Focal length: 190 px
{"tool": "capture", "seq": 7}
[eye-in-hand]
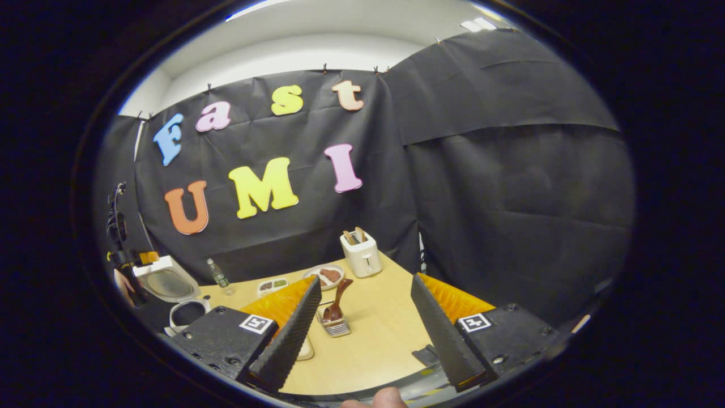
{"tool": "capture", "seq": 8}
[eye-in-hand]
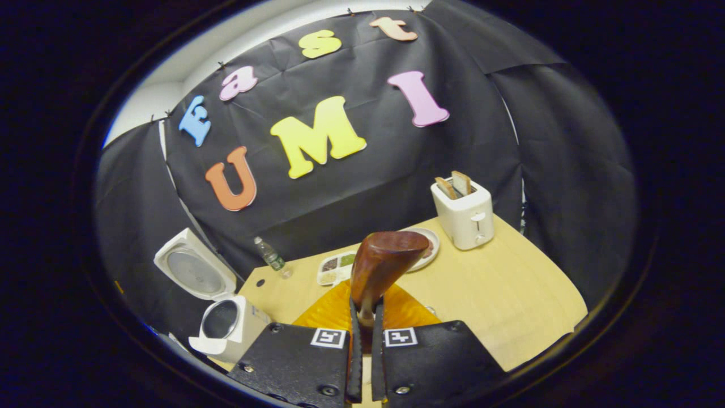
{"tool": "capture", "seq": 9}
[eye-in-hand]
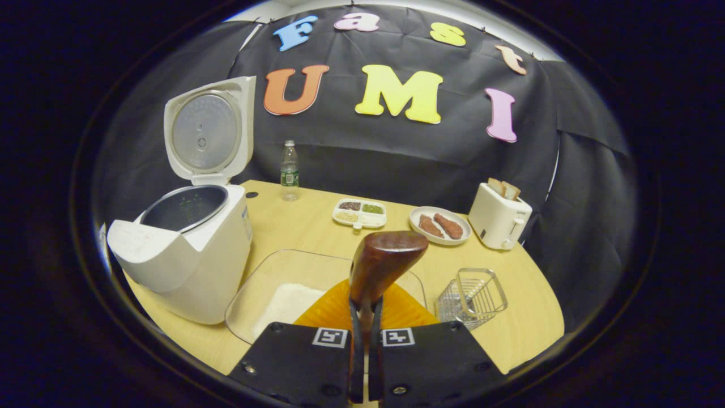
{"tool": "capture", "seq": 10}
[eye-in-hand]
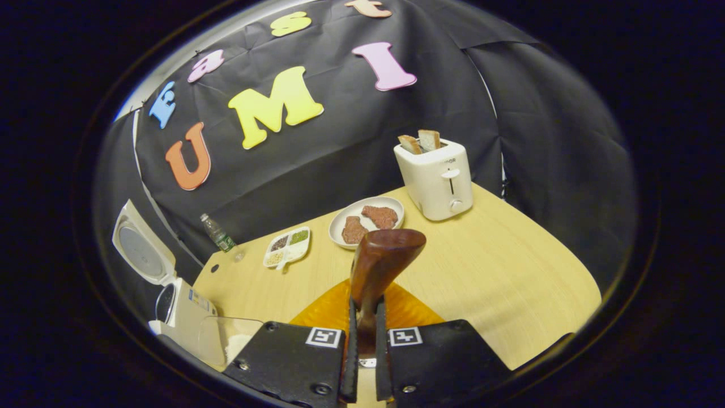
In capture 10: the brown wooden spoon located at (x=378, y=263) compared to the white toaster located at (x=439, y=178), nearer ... the brown wooden spoon
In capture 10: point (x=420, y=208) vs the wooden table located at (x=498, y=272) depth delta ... 0.196 metres
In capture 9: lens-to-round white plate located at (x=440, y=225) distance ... 0.538 metres
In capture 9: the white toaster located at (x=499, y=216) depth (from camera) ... 0.397 metres
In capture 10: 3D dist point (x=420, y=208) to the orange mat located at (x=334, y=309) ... 0.352 metres
